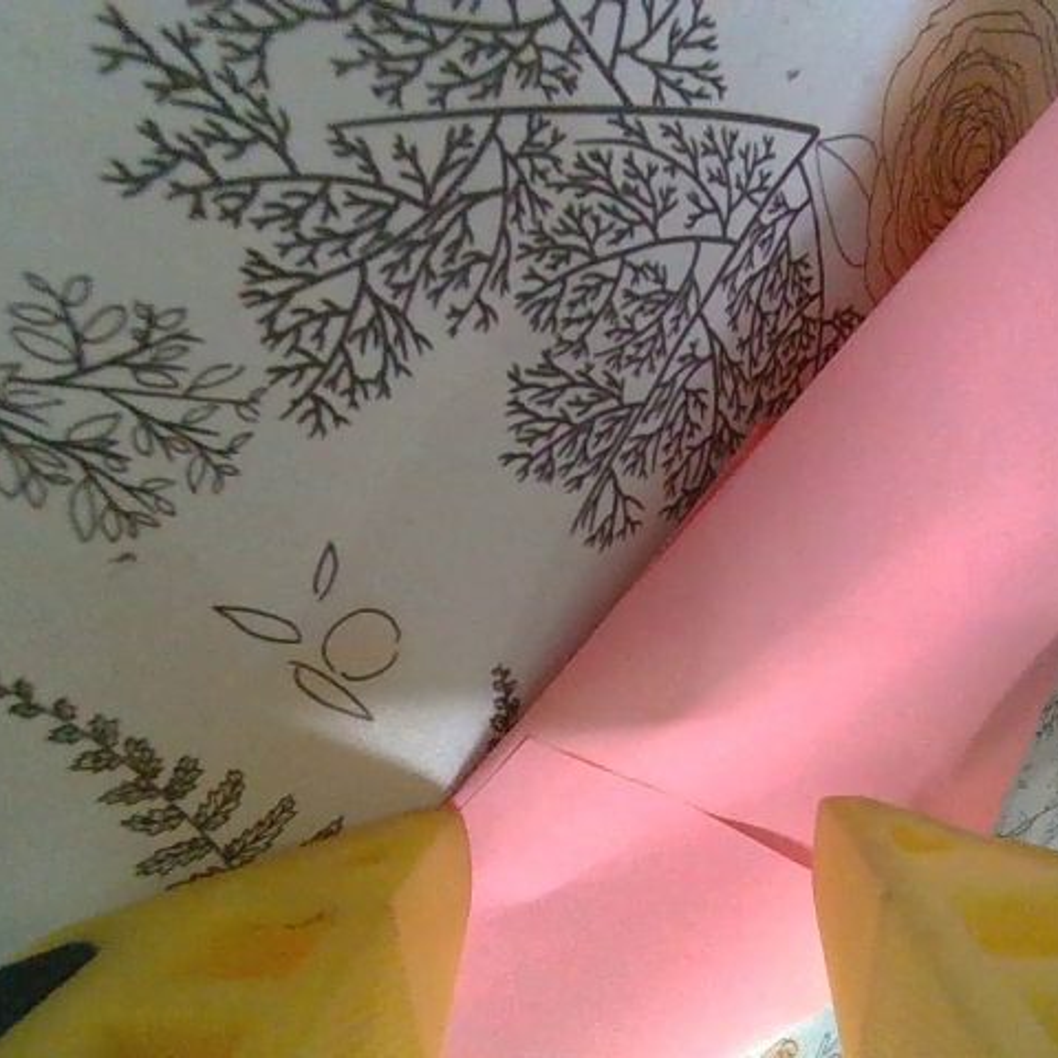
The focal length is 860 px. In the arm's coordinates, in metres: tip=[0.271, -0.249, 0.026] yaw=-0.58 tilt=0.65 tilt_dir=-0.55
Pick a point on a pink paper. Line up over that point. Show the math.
Pink paper: at (869, 611)
Spot straight below the gripper: (592, 802)
Error right in the image ≈ 0.043 m
Error up in the image ≈ 0.011 m
Image right, in the arm's axes = (cos(yaw), sin(yaw)) = (cos(-0.58), sin(-0.58)) = (0.836, -0.548)
Image up, in the arm's axes = (-sin(yaw), cos(yaw)) = (0.548, 0.836)
Move = error right × image right + error up × image up = 0.043 × (0.836, -0.548) + 0.011 × (0.548, 0.836) = (0.042, -0.014) m
Goal = tip + move = (0.271, -0.249) + (0.042, -0.014) = (0.313, -0.263) m
Distance to move = √(0.042² + (-0.014)²) = 0.044 m
Lined up to begin with (within 0.02 m)? 0.044 ≥ 0.02, so no
